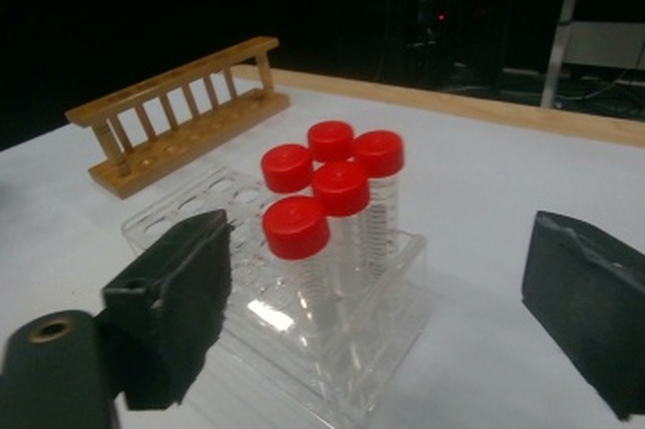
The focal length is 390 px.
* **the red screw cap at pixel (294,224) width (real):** 0.020 meters
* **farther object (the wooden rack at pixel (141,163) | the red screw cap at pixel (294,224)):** the wooden rack
